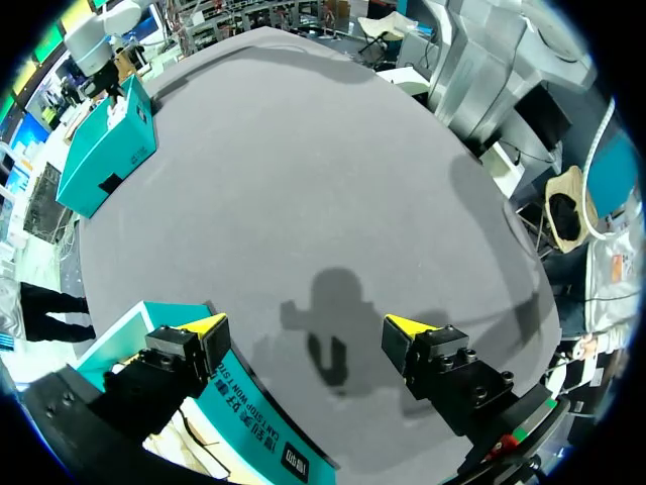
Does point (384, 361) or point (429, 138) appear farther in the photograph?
point (429, 138)

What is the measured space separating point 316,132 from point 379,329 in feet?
1.177

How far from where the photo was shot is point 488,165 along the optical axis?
0.618 metres

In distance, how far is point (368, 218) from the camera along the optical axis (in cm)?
32.4

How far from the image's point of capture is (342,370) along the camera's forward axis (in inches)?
10.34

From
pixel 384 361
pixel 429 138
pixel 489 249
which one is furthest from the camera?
pixel 429 138

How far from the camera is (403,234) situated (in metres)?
0.316

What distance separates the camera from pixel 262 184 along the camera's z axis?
34.3cm

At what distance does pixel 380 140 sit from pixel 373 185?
107 mm

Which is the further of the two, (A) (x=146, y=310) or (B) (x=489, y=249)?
(B) (x=489, y=249)

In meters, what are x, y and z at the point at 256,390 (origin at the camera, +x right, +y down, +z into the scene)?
(-0.084, 0.212, 0.243)

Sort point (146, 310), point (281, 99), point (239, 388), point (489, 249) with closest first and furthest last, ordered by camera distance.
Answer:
point (146, 310) → point (239, 388) → point (489, 249) → point (281, 99)

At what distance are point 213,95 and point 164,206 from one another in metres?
0.338

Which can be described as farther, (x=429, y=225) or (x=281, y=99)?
(x=281, y=99)

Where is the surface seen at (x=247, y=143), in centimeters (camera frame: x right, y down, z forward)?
(-13.2, -18.9, 36.9)

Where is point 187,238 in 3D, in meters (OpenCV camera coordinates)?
(-0.219, -0.005, 0.317)

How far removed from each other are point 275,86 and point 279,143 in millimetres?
215

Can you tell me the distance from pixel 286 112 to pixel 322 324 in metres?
0.411

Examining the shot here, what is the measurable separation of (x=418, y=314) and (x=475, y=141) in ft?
2.621

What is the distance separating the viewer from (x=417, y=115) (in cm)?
39.2

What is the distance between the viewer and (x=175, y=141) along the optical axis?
15.05 inches

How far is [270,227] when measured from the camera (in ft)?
1.054

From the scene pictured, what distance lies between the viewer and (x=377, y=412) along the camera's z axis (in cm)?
24.0
